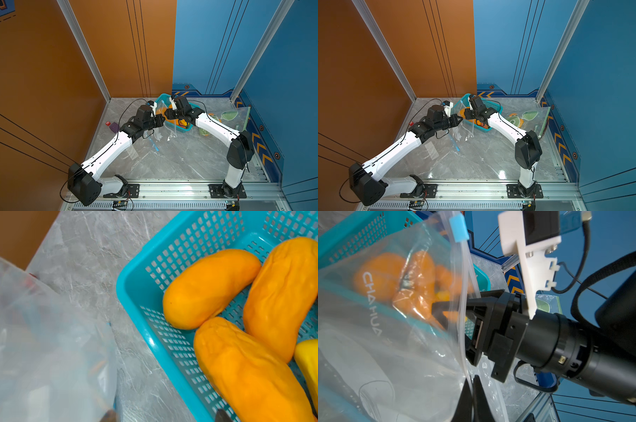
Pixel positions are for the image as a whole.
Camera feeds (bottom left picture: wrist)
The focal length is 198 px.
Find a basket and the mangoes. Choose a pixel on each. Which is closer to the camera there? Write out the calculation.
Basket: at (196, 227), depth ≈ 27.8 cm
Mangoes: at (253, 388), depth ≈ 17.5 cm
Depths: 17.5 < 27.8
Answer: mangoes
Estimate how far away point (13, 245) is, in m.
0.513
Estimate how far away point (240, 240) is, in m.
0.331
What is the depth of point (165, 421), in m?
0.284
